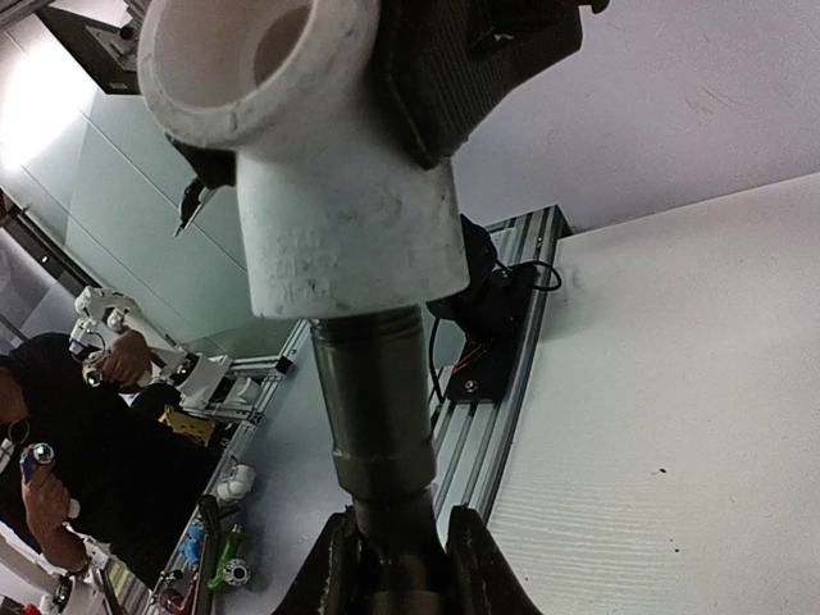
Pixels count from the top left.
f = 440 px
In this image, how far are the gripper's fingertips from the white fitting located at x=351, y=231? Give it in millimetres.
72
